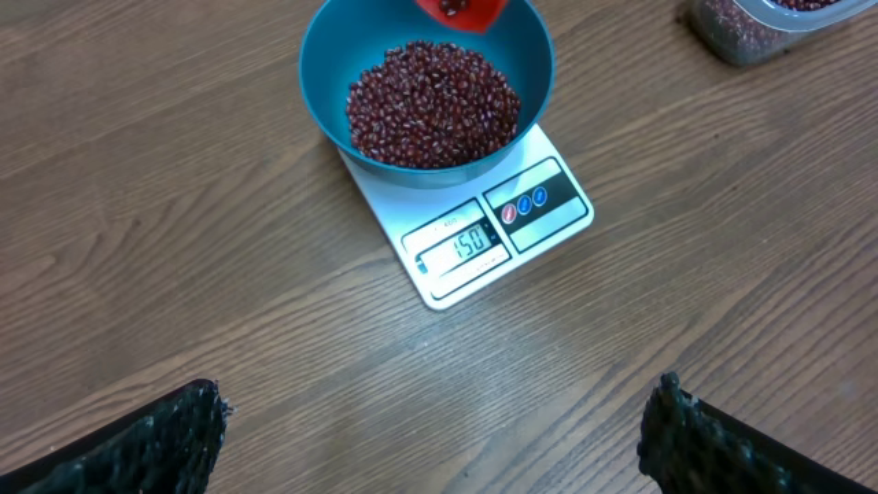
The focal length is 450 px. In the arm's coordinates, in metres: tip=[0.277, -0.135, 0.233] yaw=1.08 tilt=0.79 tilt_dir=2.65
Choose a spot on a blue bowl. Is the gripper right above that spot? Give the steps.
Blue bowl: pixel (358, 28)
Spot straight below the gripper: (436, 403)
Offset right in the image: about -0.063 m
Offset up in the image: about 0.266 m
Image right, in the arm's axes = (cos(yaw), sin(yaw)) = (cos(1.08), sin(1.08)) = (0.471, 0.882)
Image up, in the arm's axes = (-sin(yaw), cos(yaw)) = (-0.882, 0.471)
Move = offset right * image right + offset up * image up = -0.063 * (0.471, 0.882) + 0.266 * (-0.882, 0.471) = (-0.264, 0.070) m
Target = tip + move = (0.277, -0.135) + (-0.264, 0.070) = (0.013, -0.065) m
Length of the move = sqrt((-0.264)^2 + 0.070^2) = 0.273 m
Lined up (within 0.02 m)? 0.273 >= 0.02, so no
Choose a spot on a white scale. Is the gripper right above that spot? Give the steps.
White scale: pixel (471, 228)
Spot straight below the gripper: (436, 403)
Offset right in the image: about 0.025 m
Offset up in the image: about 0.128 m
Image right, in the arm's axes = (cos(yaw), sin(yaw)) = (cos(1.08), sin(1.08)) = (0.471, 0.882)
Image up, in the arm's axes = (-sin(yaw), cos(yaw)) = (-0.882, 0.471)
Move = offset right * image right + offset up * image up = 0.025 * (0.471, 0.882) + 0.128 * (-0.882, 0.471) = (-0.101, 0.082) m
Target = tip + move = (0.277, -0.135) + (-0.101, 0.082) = (0.176, -0.053) m
Length of the move = sqrt((-0.101)^2 + 0.082^2) = 0.130 m
Lined up (within 0.02 m)? 0.130 >= 0.02, so no
